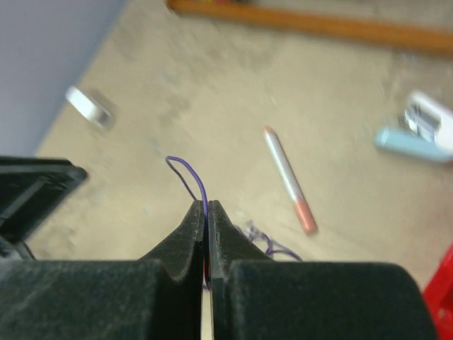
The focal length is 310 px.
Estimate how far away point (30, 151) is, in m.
0.653
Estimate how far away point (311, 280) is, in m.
0.033
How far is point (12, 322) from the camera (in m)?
0.030
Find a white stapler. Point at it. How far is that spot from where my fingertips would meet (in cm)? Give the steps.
Where the fingertips would meet: at (206, 206), depth ≈ 15.0 cm
White stapler: at (436, 138), depth ≈ 24.4 cm
Forward = object depth - fingertip depth = 24.4 - 15.0 = 9.4 cm
Right of the fingertips ≈ 18.4 cm
Down from the fingertips ≈ -4.5 cm
Straight-line distance = √(forward² + right² + down²) = √(9.4² + 18.4² + (-4.5)²) = 21.1 cm
